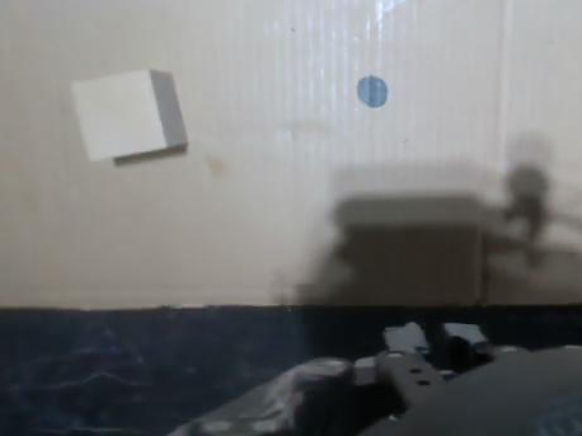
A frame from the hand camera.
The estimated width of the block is 6.3 cm.
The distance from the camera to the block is 35.3 cm.
